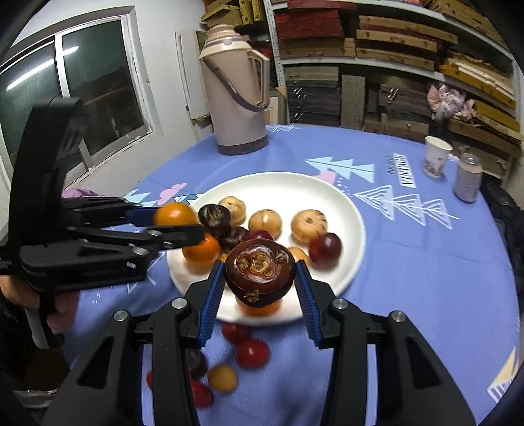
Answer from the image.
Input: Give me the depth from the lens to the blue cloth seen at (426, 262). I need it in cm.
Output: The blue cloth seen at (426, 262) sits about 19.5 cm away.
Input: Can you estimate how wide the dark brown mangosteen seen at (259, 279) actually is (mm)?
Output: Best guess: 40 mm.
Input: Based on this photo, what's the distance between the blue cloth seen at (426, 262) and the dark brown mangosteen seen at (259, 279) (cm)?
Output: About 24.4 cm apart.
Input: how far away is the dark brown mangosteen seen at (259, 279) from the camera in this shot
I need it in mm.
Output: Its depth is about 104 mm.
